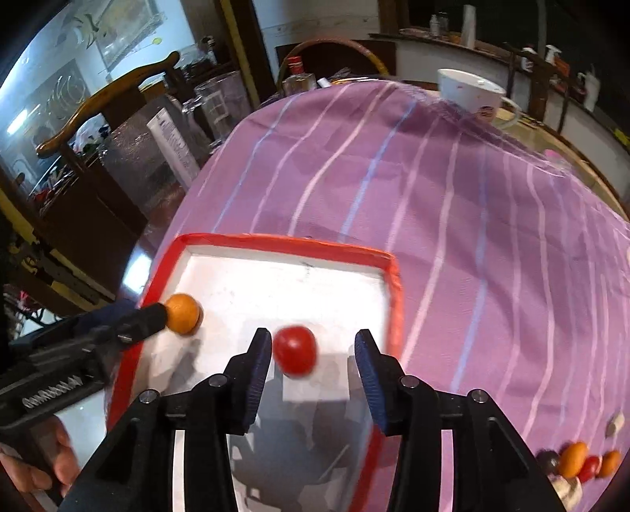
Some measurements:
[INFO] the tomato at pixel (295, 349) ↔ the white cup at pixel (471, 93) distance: 355 mm.
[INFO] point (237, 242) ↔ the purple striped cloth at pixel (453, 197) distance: 212 mm.
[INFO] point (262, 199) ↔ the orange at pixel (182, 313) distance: 129 mm.
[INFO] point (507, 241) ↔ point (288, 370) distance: 229 mm.
